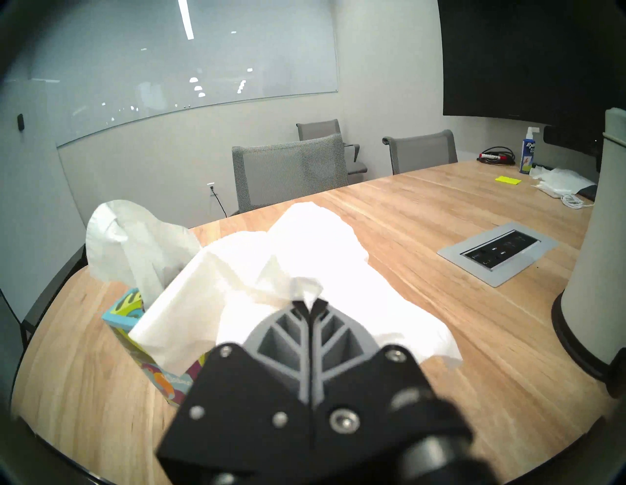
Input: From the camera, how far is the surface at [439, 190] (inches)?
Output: 28.4
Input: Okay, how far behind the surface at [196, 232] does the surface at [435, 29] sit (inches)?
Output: 19.4
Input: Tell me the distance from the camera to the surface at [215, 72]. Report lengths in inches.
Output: 72.7
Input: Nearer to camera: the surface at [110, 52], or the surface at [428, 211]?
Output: surface at [428, 211]
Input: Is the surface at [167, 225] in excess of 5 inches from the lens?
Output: Yes
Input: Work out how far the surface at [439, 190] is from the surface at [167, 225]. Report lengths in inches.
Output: 30.1
